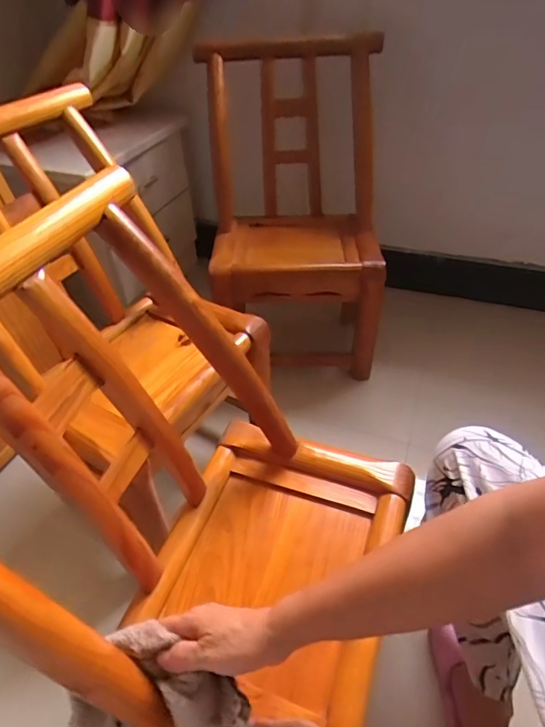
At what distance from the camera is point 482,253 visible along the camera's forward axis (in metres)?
1.257

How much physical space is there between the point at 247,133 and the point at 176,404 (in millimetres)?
677

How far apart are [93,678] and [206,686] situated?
9.5 centimetres

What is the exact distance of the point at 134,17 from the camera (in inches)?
39.54

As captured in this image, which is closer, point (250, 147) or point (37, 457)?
point (37, 457)

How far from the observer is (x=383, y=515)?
575 millimetres

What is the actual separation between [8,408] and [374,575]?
0.316m

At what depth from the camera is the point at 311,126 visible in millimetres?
1051

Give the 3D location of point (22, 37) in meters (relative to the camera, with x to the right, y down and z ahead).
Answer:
(-0.566, -0.738, 1.066)

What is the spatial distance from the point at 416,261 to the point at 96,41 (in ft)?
2.989

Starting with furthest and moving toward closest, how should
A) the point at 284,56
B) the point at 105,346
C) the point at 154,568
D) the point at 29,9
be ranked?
the point at 29,9 > the point at 284,56 > the point at 154,568 > the point at 105,346

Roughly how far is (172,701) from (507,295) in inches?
50.55

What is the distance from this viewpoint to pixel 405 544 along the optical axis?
0.368 meters

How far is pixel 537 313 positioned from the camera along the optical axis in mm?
1357

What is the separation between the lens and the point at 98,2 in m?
0.950

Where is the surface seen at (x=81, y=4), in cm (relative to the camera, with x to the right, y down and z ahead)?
(-38.5, -72.4, 94.9)

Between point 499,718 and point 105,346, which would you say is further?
point 499,718

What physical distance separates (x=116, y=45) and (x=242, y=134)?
316 millimetres

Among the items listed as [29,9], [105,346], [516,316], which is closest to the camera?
[105,346]

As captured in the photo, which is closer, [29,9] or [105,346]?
[105,346]

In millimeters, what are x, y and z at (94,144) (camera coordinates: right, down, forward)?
(-291, -357, 768)

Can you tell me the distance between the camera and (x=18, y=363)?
0.668 m

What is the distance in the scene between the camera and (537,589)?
1.055 feet
